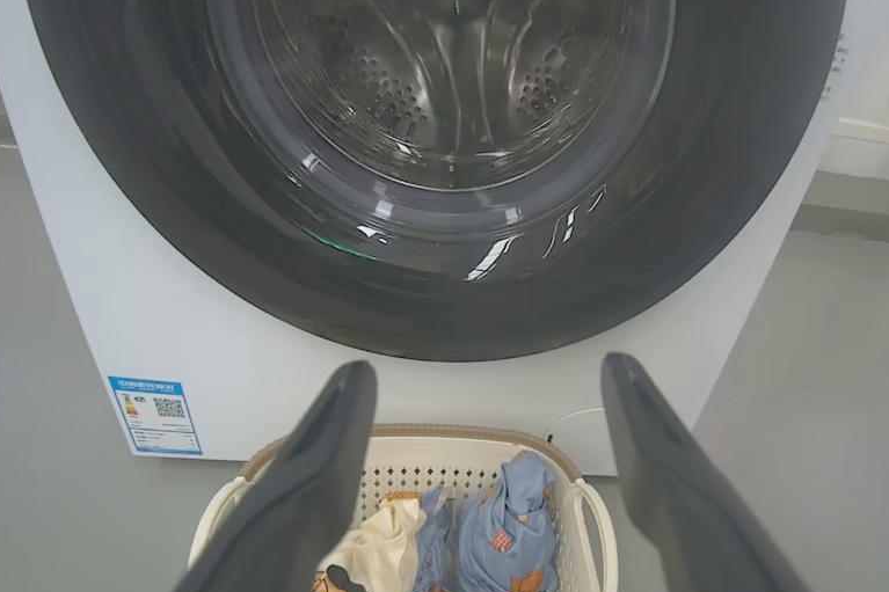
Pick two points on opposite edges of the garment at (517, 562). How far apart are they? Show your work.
True size: about 8.2 cm
Edge pixels: (456, 562), (553, 562)
Size in the image = 553 - 456 = 97 px
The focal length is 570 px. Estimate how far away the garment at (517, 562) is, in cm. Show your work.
Depth = focal length * true size / size in the image = 570 * 8.2 / 97 = 48.2 cm
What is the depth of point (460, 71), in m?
0.413
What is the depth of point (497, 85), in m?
0.419
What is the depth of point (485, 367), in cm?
52.7
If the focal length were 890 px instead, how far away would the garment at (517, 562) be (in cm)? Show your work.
Depth = focal length * true size / size in the image = 890 * 8.2 / 97 = 75.2 cm
